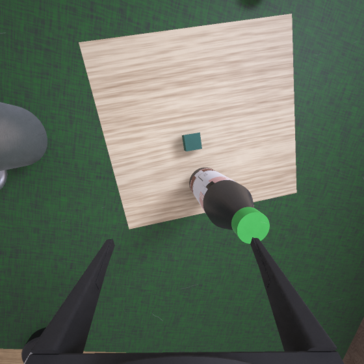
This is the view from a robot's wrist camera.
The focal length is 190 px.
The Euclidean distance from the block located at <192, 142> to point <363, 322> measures 62.9 cm.
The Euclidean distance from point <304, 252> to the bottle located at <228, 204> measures 32.9 cm.
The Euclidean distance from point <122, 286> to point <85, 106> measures 33.1 cm.
